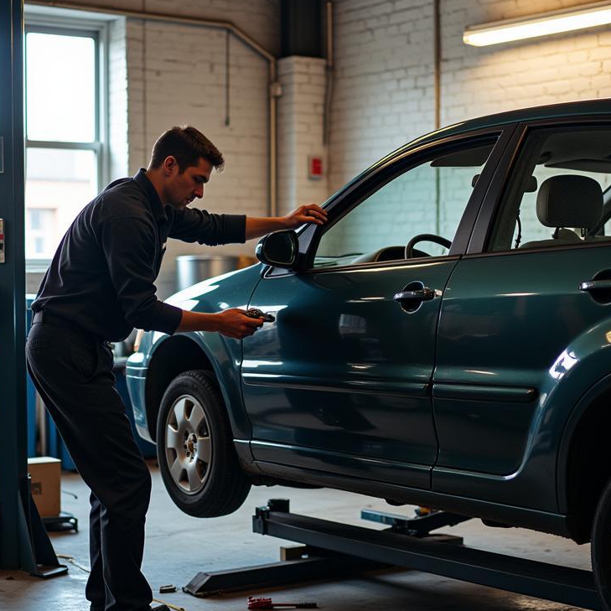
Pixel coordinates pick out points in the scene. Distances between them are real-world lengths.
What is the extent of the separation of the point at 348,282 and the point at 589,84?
457 centimetres

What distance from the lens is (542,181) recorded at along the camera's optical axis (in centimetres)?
397

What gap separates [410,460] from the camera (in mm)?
4089

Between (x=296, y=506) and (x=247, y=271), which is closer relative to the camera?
(x=247, y=271)

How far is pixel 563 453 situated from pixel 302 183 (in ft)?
23.9

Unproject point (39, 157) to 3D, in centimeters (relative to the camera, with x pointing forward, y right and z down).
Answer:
(994, -218, -121)

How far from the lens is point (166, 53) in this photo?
400 inches

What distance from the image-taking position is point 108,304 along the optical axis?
4456 mm

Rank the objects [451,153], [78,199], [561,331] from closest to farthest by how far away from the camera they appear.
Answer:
[561,331]
[451,153]
[78,199]

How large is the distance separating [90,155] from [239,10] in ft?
6.04

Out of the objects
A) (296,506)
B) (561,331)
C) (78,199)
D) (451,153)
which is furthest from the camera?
(78,199)

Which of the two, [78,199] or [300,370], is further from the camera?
[78,199]

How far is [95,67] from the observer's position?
33.5ft

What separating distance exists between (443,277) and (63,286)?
56.1 inches

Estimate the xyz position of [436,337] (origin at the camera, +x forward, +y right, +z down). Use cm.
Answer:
(395, 43, 10)

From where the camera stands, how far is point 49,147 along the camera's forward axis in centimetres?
996

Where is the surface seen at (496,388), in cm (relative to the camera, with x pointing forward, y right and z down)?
(374, 59, 26)

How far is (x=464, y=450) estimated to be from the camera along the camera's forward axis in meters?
3.88

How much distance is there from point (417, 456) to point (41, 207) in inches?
257

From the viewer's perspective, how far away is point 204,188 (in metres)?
10.3

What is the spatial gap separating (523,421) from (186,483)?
202 cm

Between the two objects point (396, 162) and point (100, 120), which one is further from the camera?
point (100, 120)

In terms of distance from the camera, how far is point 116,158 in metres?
10.1
